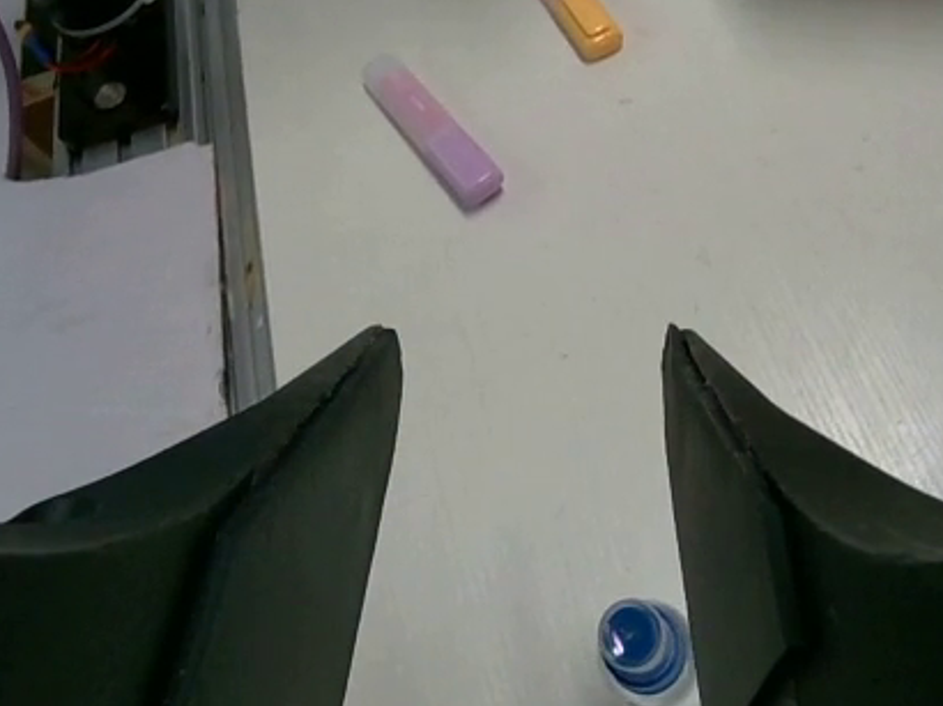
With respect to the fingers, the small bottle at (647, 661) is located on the right.
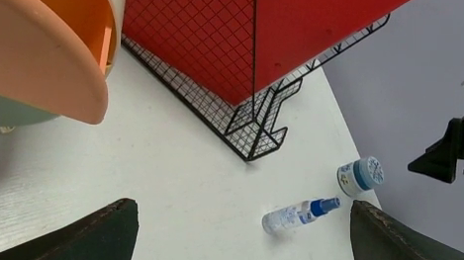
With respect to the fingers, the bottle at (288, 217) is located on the right.
